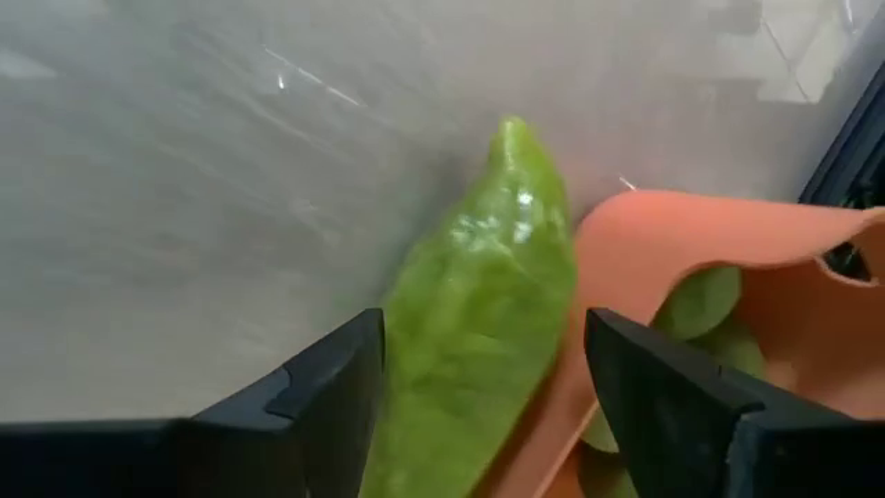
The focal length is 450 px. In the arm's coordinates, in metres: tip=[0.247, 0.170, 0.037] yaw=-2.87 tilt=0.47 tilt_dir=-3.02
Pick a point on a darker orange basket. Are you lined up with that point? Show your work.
Darker orange basket: pixel (791, 307)
Spot straight below the gripper: (491, 325)
Offset right in the image ≈ 0.149 m
Offset up in the image ≈ -0.036 m (measured in the arm's xy plane; from this camera angle, the point appears above the landing spot)
Image right, in the arm's axes = (cos(yaw), sin(yaw)) = (cos(-2.87), sin(-2.87)) = (-0.963, -0.268)
Image up, in the arm's axes = (-sin(yaw), cos(yaw)) = (0.268, -0.963)
Move = offset right × image right + offset up × image up = 0.149 × (-0.963, -0.268) + (-0.036) × (0.268, -0.963) = (-0.153, -0.005) m
New position = tip + move = (0.247, 0.170) + (-0.153, -0.005) = (0.094, 0.165) m
Length of the move = √((-0.153)² + (-0.005)²) = 0.153 m
Lined up (within 0.02 m)? 0.153 ≥ 0.02, so no
